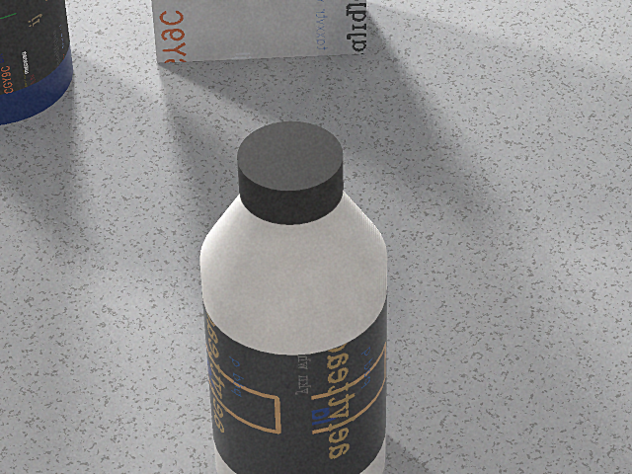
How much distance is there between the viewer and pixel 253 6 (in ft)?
2.613

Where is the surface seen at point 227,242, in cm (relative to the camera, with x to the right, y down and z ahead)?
(-2.6, 0.2, 58.7)

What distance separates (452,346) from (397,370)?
0.022 meters

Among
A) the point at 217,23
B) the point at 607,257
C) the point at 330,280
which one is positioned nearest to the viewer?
the point at 330,280

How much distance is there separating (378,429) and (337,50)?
0.223 metres

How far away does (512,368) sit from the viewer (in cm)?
69.0

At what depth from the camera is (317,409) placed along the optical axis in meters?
0.607

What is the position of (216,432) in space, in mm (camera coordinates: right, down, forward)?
(-31, 61, 638)

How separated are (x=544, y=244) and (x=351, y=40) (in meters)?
0.131

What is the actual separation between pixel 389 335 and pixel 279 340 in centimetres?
12.2

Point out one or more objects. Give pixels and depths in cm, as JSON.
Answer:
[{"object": "bottle", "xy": [295, 314], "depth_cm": 58.0}]

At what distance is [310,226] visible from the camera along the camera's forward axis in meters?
0.575

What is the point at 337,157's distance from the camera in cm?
57.3

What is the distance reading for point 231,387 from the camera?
24.04 inches

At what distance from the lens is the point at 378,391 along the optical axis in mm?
624

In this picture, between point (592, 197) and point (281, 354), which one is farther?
point (592, 197)

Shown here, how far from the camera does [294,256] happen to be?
1.890ft

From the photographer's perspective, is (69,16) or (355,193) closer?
(355,193)
